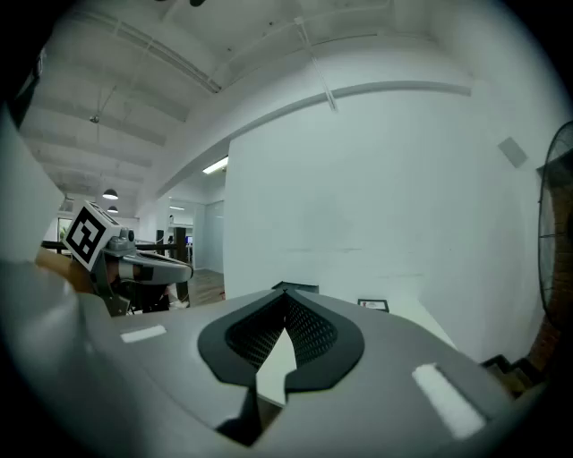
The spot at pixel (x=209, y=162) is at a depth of 1.572 meters.
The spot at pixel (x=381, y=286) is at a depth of 0.573 meters.
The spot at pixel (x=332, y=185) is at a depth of 0.725 meters.
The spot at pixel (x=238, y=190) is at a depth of 1.056 meters.
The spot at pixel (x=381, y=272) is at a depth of 0.582 meters.
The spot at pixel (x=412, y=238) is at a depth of 0.525 meters.
